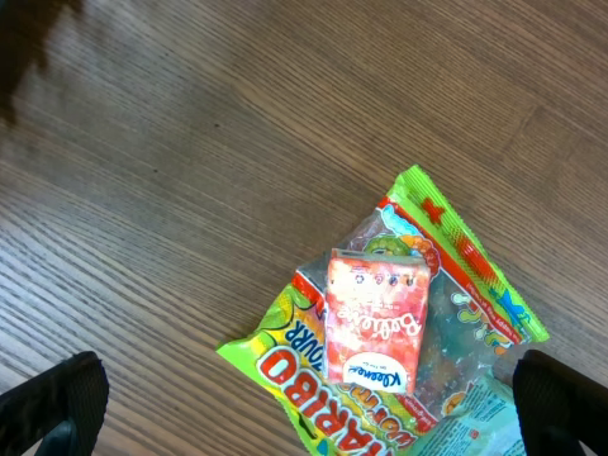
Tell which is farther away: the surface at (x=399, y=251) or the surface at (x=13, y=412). The surface at (x=399, y=251)
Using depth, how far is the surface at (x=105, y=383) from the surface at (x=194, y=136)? 7 in
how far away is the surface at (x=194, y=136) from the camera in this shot 10 in
